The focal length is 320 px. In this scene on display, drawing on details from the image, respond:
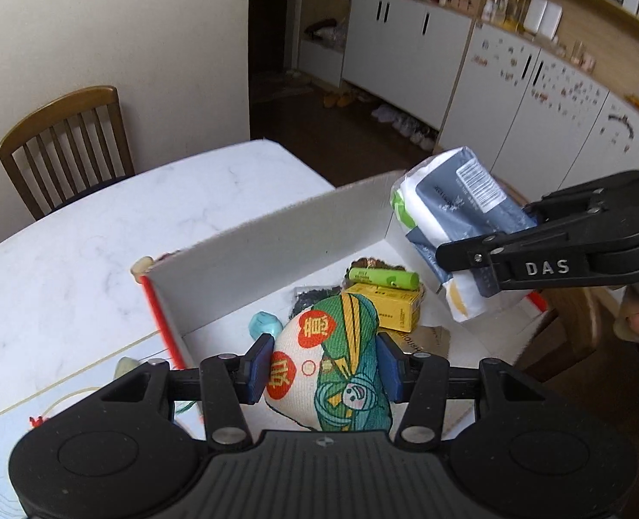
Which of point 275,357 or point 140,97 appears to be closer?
point 275,357

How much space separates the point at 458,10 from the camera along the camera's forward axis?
134.3 centimetres

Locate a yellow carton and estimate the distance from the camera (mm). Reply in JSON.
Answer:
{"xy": [392, 306], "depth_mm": 278}

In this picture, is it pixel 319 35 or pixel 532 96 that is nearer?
pixel 532 96

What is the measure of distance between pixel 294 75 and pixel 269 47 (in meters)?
0.38

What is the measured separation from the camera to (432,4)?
1.38m

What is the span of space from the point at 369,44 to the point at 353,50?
182 mm

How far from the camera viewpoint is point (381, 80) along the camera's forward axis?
1990 millimetres

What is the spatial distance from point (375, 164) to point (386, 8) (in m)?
1.13

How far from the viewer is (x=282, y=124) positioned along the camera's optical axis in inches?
81.39

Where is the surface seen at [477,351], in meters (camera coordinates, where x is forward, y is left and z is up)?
(0.309, -0.172, -0.100)

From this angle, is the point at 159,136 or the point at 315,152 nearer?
the point at 159,136

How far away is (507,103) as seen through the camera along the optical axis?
1349mm

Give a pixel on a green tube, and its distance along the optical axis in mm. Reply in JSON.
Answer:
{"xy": [384, 277], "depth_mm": 305}

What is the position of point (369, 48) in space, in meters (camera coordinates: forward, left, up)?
(1.916, -0.352, 1.514)

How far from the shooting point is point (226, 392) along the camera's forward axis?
0.08 metres

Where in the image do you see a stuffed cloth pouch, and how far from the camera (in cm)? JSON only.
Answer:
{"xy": [331, 364], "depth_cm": 11.9}

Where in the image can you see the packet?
(461, 218)

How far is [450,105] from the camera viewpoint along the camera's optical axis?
65.24 inches

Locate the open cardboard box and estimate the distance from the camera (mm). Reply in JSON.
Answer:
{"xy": [267, 252], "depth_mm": 291}

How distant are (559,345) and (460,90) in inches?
65.39

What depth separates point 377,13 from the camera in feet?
5.55
